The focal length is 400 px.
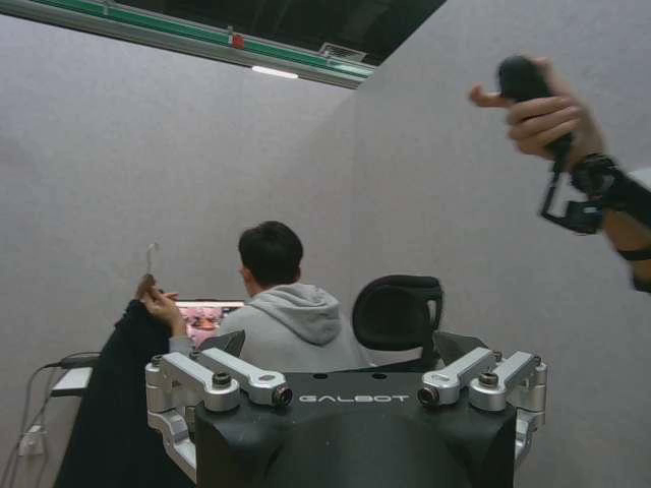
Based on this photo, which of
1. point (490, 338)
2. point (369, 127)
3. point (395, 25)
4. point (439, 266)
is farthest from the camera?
point (395, 25)

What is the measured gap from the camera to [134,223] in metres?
1.832

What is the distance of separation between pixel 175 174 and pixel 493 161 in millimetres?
1404

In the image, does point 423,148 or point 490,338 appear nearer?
point 490,338

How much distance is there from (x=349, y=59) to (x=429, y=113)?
3.207m

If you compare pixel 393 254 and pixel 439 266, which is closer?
pixel 439 266

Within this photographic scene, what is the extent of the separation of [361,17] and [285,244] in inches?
147.49

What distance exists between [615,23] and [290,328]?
1057mm

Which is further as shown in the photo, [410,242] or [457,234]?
[410,242]

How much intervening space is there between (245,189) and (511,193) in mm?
1271

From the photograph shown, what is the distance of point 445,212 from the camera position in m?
1.463

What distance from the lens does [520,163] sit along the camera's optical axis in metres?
1.153

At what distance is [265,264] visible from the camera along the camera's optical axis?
1138 mm

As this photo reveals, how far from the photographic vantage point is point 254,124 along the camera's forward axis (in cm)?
205.4

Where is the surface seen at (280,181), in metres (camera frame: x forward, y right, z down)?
(2.087, -0.215, -0.343)

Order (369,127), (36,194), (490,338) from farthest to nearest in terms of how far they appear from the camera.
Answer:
(369,127) > (36,194) > (490,338)

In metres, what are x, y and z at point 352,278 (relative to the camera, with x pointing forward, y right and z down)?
(2.171, 0.168, 0.168)

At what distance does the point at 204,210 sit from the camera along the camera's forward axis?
1945mm

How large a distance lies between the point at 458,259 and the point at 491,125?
45.3 cm

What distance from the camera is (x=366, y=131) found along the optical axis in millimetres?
2098

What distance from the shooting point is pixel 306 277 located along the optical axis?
2.101m

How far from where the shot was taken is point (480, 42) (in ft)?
4.365

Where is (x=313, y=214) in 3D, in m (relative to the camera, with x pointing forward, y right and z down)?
(2.143, -0.041, -0.178)
